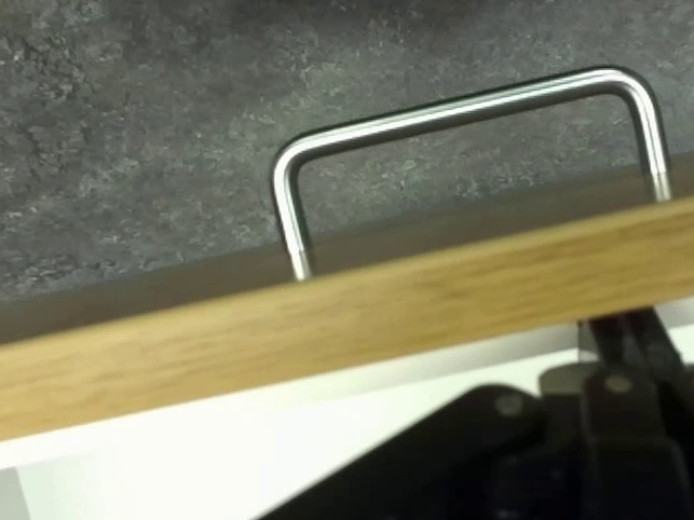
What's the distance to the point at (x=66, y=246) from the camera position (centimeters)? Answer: 106.5
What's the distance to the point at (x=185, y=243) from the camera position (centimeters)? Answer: 103.7
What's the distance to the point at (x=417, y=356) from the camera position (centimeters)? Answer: 15.5
